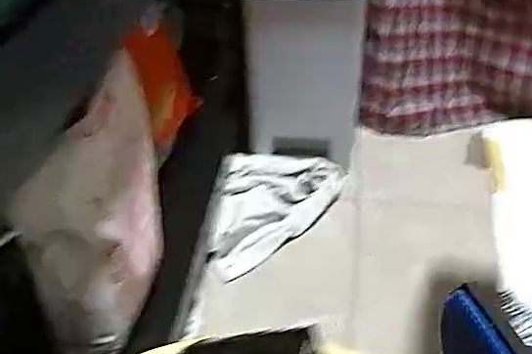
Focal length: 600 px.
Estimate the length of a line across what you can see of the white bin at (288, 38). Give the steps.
Real size ≈ 16.4 cm
Endpoints: (246, 31), (361, 50)
Size in pixels = sqrt((361 - 246)^2 + (50 - 31)^2) = 117 px
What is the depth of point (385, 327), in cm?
70.0
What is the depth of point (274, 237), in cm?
83.2
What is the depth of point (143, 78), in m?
0.670
